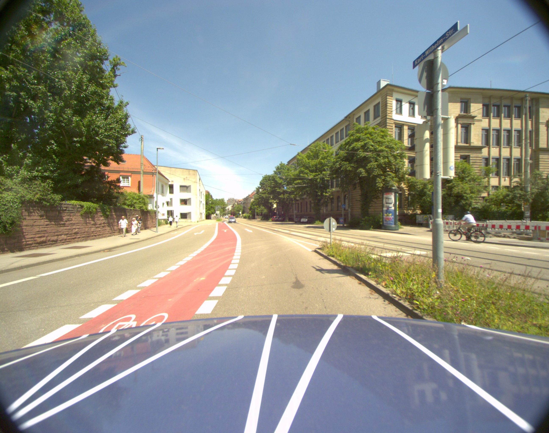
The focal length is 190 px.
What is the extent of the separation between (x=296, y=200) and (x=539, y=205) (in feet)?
124

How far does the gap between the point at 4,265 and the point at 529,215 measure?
33.1 m

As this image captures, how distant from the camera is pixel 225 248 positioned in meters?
10.5

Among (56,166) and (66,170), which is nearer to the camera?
(56,166)

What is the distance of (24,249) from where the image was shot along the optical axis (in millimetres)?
8916

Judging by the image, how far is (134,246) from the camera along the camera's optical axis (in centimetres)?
1234

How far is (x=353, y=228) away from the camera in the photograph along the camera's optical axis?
78.3 ft

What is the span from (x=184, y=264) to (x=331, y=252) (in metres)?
5.42

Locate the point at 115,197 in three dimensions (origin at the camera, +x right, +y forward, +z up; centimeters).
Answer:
(-1488, 1795, 198)

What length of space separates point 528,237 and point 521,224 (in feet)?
4.14

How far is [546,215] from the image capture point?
1573cm

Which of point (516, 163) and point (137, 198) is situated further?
point (516, 163)

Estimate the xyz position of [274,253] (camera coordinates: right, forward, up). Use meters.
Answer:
(-0.05, 8.77, -1.58)

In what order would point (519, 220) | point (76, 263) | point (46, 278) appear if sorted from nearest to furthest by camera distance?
point (46, 278) → point (76, 263) → point (519, 220)

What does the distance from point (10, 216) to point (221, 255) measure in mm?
8947

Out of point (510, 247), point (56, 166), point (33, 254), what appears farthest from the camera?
point (56, 166)

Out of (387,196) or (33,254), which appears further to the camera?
(387,196)

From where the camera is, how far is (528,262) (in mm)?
6739

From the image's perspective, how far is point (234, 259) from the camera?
7.76 m

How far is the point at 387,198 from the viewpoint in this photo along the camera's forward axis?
2026 centimetres

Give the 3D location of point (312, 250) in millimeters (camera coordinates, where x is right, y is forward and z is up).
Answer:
(1728, 8956, -1497)

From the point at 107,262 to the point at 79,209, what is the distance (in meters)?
7.00

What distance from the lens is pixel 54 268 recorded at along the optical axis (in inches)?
284
